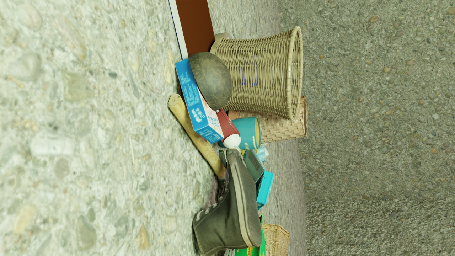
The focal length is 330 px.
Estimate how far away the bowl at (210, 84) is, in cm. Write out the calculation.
Edge pixels: (197, 52), (221, 107)
Real size ≈ 12.1 cm
Size in the image = sqrt((221 - 197)^2 + (107 - 52)^2) = 60 px
Depth = focal length * real size / size in the image = 330 * 12.1 / 60 = 66.5 cm
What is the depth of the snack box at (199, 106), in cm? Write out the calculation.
Edge pixels: (184, 59), (212, 143)
Real size ≈ 17.5 cm
Size in the image = sqrt((212 - 184)^2 + (143 - 59)^2) = 89 px
Depth = focal length * real size / size in the image = 330 * 17.5 / 89 = 64.9 cm
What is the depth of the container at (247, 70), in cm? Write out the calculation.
Edge pixels: (246, 57), (249, 86)
Real size ≈ 9.9 cm
Size in the image = sqrt((249 - 246)^2 + (86 - 57)^2) = 29 px
Depth = focal length * real size / size in the image = 330 * 9.9 / 29 = 112.7 cm
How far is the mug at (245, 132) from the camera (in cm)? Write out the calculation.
Edge pixels: (218, 141), (260, 141)
Real size ≈ 11.3 cm
Size in the image = 260 - 218 = 42 px
Depth = focal length * real size / size in the image = 330 * 11.3 / 42 = 88.8 cm
